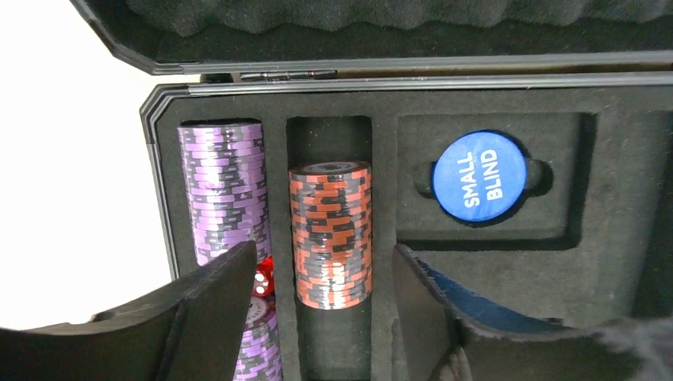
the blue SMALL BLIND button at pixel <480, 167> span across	1.9 in
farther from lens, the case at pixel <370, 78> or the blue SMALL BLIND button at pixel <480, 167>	the blue SMALL BLIND button
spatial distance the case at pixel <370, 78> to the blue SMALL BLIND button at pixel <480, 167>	2.9 in
